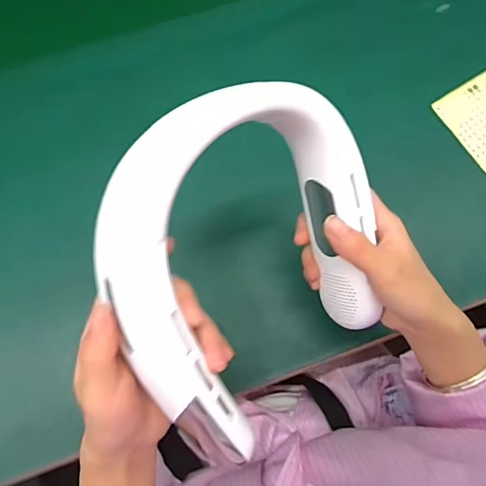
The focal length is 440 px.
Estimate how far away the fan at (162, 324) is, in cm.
26.5
